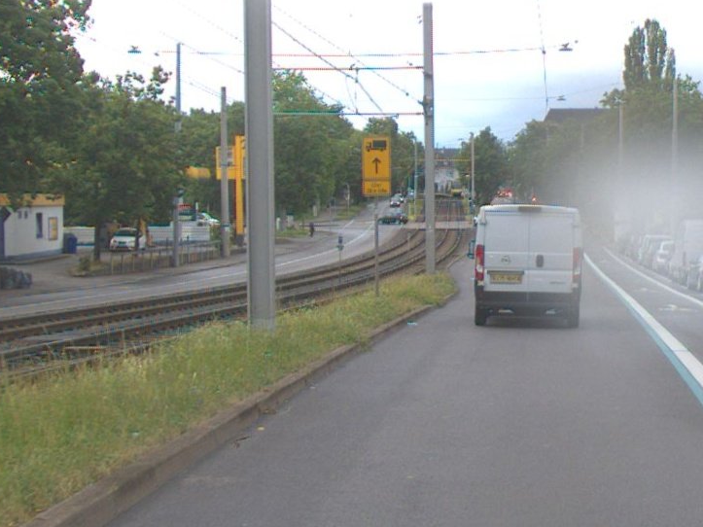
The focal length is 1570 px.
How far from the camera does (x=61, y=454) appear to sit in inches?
392

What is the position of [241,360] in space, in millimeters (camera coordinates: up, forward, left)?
(-966, 16795, 1132)

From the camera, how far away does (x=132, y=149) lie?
253ft

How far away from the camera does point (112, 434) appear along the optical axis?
11006mm

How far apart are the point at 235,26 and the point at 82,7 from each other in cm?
4298

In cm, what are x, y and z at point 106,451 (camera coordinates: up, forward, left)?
(-114, 1029, 154)

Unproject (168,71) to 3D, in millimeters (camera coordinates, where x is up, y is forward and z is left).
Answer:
(8966, 78746, 8840)

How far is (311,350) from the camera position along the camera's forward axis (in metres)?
19.1

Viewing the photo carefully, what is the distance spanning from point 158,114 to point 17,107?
23.1 m

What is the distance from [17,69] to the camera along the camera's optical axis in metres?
56.3

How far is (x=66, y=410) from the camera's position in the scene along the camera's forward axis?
11.2 meters

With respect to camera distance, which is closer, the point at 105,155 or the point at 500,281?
the point at 500,281

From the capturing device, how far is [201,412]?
1276cm

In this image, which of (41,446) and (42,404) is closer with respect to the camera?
(41,446)

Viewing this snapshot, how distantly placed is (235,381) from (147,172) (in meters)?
65.2

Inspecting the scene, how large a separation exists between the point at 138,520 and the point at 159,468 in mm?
1172

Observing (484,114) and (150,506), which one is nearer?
(150,506)

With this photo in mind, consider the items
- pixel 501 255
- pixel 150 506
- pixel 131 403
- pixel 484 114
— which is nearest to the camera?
pixel 150 506

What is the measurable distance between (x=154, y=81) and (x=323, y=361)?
6108 cm

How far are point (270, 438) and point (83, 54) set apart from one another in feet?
152

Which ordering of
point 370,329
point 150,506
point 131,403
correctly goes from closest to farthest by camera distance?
point 150,506 → point 131,403 → point 370,329

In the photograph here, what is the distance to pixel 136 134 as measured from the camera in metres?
76.8

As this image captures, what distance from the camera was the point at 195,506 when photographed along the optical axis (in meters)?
9.45
